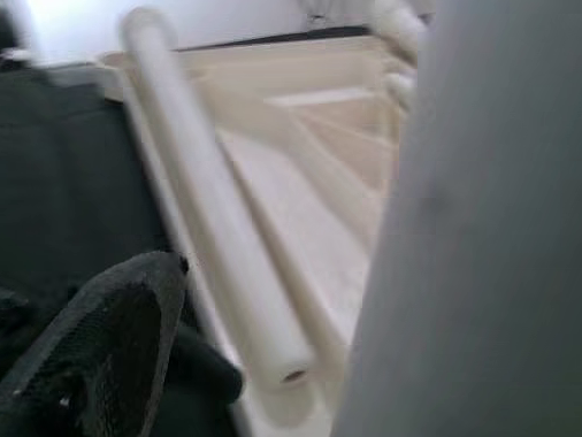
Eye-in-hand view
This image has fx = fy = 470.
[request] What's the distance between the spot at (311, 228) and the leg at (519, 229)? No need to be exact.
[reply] About 24 centimetres
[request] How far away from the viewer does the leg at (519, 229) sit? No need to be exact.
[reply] About 5 centimetres
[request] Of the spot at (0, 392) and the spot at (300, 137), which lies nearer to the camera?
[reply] The spot at (0, 392)
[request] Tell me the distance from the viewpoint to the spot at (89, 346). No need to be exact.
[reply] About 7 centimetres
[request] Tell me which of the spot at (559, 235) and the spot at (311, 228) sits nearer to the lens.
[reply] The spot at (559, 235)
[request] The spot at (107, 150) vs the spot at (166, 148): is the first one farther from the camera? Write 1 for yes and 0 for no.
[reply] 1
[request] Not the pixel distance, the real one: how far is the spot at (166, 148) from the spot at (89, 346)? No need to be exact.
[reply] About 26 centimetres
